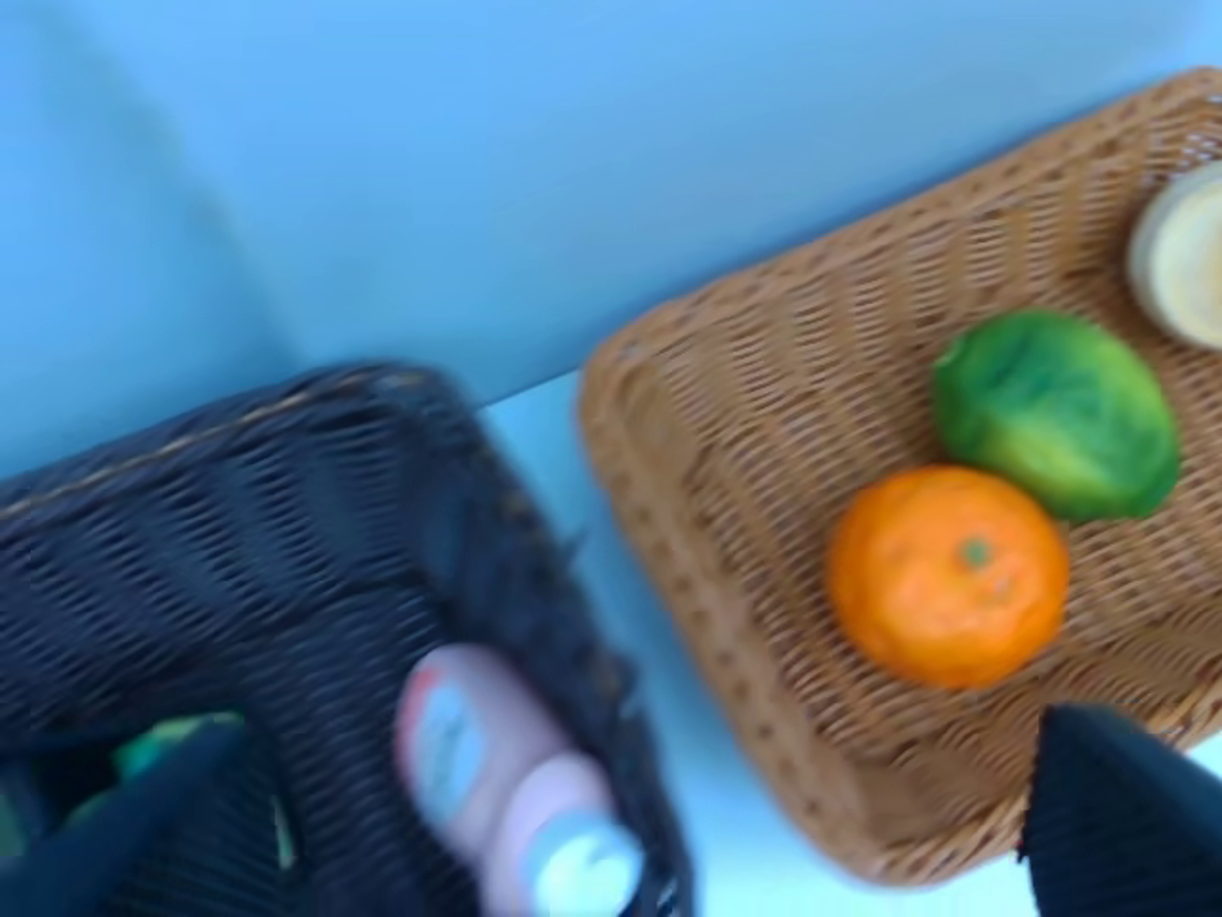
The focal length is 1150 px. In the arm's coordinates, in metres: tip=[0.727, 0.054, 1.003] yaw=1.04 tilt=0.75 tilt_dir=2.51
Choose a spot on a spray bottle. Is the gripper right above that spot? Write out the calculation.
Spray bottle: at (506, 784)
Going straight down, the gripper lands at: (572, 822)
Error right in the picture ≈ -0.016 m
Error up in the picture ≈ 0.011 m
Picture right, in the arm's axes = (cos(yaw), sin(yaw)) = (cos(1.04), sin(1.04)) = (0.506, 0.862)
Picture up, in the arm's axes = (-sin(yaw), cos(yaw)) = (-0.862, 0.506)
Move = error right × picture right + error up × picture up = -0.016 × (0.506, 0.862) + 0.011 × (-0.862, 0.506) = (-0.018, -0.008) m
Target = tip + move = (0.727, 0.054) + (-0.018, -0.008) = (0.709, 0.046) m
Distance to move = √((-0.018)² + (-0.008)²) = 0.01970 m
Lined up (within 0.02 m)? 0.01970 < 0.02, so yes
